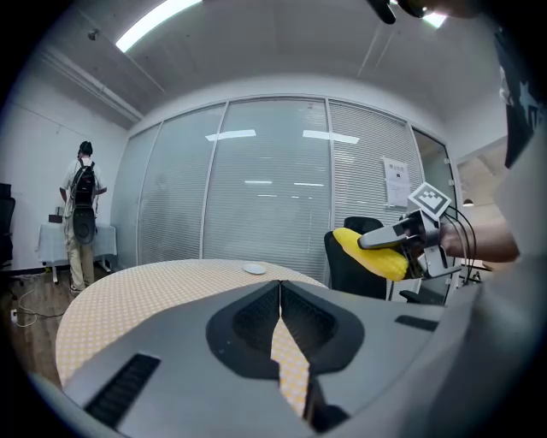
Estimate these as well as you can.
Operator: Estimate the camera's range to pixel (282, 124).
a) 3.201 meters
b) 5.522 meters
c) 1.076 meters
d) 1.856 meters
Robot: c
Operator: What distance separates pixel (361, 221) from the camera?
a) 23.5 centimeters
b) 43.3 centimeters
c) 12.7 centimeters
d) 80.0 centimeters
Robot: d
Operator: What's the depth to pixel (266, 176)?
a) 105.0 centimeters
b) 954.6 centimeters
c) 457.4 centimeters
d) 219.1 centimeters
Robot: a
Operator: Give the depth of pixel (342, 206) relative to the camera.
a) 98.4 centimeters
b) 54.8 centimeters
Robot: a
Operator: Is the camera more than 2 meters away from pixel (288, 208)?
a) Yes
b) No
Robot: b
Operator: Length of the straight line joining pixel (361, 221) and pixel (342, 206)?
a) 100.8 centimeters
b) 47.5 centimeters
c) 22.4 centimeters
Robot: c
